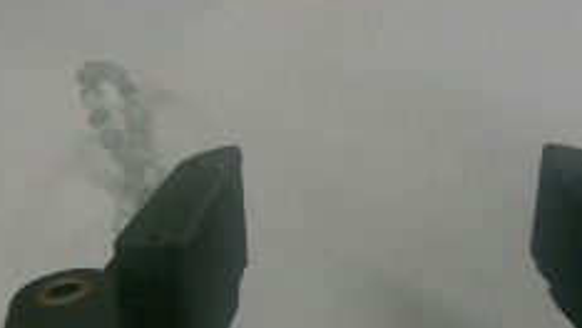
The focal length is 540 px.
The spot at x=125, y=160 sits 6.6 inches from the camera.
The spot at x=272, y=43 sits 7.5 inches from the camera.
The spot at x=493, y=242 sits 5.6 inches from the camera.
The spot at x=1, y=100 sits 7.4 inches from the camera.
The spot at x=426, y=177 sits 6.1 inches from the camera.
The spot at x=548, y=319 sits 5.1 inches from the camera.
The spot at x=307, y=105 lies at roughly 6.8 inches from the camera.
